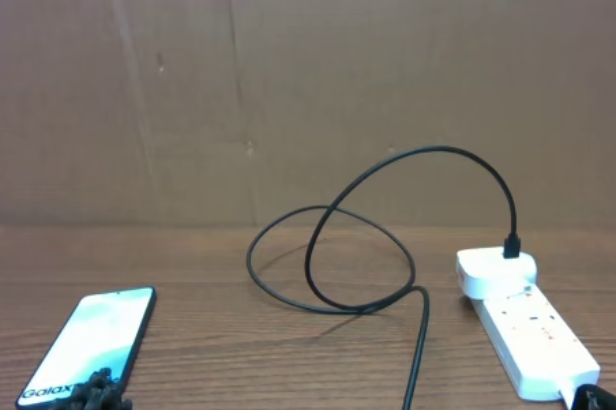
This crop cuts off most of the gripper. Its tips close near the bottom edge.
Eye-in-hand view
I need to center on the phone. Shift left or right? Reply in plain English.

I'm going with left.

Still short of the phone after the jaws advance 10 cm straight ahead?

Yep.

